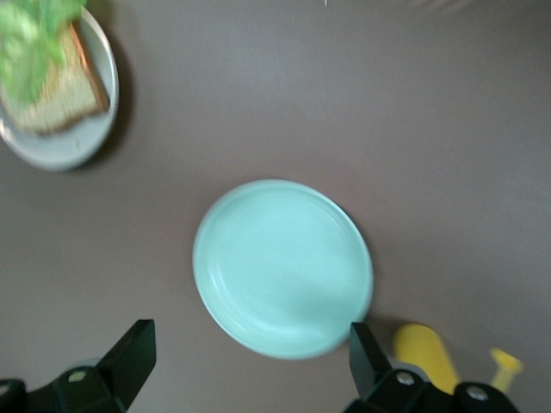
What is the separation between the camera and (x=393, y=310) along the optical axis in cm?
36.2

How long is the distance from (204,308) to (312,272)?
0.153m

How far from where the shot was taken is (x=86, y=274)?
1.525ft

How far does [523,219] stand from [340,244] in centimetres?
17.6

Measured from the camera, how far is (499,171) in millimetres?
317

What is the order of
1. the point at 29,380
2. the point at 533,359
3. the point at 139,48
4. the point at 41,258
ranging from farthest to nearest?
the point at 29,380
the point at 41,258
the point at 139,48
the point at 533,359

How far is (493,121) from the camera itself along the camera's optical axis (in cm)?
31.3

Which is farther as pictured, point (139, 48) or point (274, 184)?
point (139, 48)

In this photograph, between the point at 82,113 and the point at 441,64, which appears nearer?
the point at 441,64

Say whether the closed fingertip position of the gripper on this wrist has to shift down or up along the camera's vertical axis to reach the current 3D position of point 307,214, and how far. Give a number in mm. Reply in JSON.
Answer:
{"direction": "up", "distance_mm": 52}

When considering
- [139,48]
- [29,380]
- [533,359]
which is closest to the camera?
[533,359]

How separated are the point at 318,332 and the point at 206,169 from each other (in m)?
0.227

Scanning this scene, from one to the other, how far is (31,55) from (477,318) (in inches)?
22.91

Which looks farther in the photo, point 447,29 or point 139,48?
point 139,48

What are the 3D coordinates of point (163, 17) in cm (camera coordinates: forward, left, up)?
(38.3, 13.3, 22.1)

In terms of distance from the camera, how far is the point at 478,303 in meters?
0.339

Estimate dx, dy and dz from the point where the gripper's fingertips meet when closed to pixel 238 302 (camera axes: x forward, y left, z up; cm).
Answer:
(23.4, 3.6, -5.3)

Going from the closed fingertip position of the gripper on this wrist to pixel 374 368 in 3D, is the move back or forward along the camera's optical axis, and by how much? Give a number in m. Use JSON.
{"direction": "back", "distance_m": 0.051}

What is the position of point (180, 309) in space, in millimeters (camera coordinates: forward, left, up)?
(433, 127, -132)

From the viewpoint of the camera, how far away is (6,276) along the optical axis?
1.655 feet

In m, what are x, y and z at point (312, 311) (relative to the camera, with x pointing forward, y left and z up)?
(0.378, -0.040, -0.118)

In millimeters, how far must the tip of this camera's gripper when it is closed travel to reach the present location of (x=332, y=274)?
216

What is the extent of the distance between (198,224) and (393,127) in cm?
24.7

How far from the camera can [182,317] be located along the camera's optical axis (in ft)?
1.424

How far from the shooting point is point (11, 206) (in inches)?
18.98

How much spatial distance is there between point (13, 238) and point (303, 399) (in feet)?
1.550

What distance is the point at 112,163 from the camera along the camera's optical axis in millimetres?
427
